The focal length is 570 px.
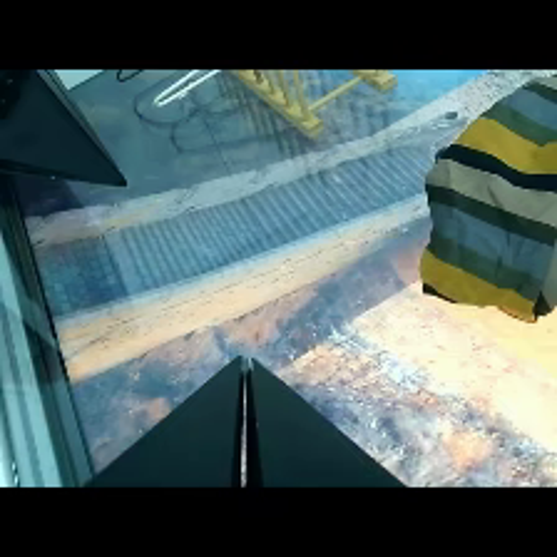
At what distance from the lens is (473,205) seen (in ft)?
1.436

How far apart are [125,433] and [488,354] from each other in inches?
11.85

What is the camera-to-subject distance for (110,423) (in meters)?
0.500

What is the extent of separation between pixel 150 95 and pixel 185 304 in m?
0.418

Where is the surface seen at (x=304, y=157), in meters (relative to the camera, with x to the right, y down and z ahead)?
(0.072, -0.171, 0.647)

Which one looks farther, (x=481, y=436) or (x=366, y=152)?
(x=366, y=152)

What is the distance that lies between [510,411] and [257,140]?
0.435 m

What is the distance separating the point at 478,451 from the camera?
39.1 cm

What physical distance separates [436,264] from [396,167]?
0.515ft

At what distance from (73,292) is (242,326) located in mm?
214

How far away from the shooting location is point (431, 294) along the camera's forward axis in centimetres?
47.9

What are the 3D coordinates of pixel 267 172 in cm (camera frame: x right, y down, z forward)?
(3.0, -15.5, 65.1)

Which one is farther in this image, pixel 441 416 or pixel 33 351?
pixel 33 351

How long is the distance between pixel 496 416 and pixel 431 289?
120 mm

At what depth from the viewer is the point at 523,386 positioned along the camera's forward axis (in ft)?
1.336

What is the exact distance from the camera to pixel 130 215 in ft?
2.206

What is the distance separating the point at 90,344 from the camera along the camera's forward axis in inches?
22.26

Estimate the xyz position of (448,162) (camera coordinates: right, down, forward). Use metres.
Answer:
(0.165, -0.116, 0.453)

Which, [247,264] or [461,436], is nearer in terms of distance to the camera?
[461,436]

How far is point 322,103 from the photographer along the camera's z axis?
68.9cm

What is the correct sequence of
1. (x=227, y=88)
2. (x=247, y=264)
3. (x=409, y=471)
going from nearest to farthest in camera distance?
(x=409, y=471) < (x=247, y=264) < (x=227, y=88)

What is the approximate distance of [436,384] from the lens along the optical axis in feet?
1.407

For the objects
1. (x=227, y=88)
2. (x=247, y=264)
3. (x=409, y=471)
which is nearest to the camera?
(x=409, y=471)
